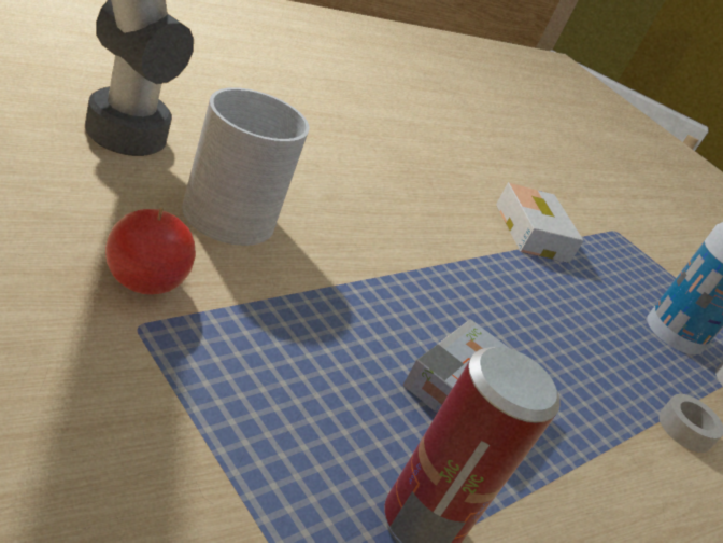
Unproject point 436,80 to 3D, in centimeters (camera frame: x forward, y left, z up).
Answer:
(116.1, -11.6, 29.6)

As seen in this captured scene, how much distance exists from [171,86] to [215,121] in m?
0.276

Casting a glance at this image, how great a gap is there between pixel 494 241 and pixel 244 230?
30.1cm

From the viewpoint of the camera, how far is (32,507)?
390 millimetres

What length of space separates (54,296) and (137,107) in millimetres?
230

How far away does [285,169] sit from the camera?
0.610 metres

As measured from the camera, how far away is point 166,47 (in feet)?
2.095

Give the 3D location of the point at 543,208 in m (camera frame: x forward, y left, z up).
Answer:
(0.841, -0.204, 0.070)

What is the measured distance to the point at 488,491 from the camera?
41.7cm

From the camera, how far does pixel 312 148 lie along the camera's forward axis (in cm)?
83.1

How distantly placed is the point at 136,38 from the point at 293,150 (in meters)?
0.168

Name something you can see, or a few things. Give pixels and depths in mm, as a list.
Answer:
- bottle (721, 276): 716 mm
- mug (243, 166): 591 mm
- box (539, 223): 806 mm
- can (471, 447): 399 mm

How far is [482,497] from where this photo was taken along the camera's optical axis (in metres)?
0.419

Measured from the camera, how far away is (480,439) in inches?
15.52

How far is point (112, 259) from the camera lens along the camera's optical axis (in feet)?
1.704

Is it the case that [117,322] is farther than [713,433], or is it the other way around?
[713,433]

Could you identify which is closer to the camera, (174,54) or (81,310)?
(81,310)

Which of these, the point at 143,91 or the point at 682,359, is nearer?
the point at 143,91
